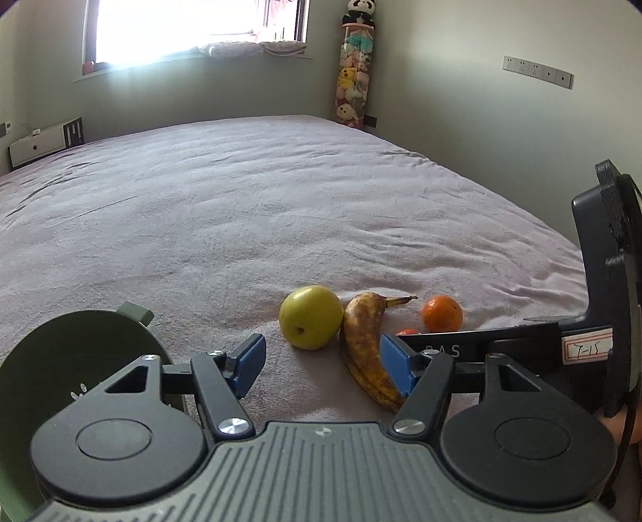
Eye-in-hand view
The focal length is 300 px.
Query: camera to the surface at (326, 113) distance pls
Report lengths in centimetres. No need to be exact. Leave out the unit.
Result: 232
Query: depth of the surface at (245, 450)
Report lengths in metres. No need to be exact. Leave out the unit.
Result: 0.05
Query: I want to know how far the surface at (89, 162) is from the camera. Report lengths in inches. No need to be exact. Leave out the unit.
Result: 32
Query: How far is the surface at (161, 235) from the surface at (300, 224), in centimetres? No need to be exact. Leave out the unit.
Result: 23
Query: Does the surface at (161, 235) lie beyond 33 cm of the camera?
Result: yes
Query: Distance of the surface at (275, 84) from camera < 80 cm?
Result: no
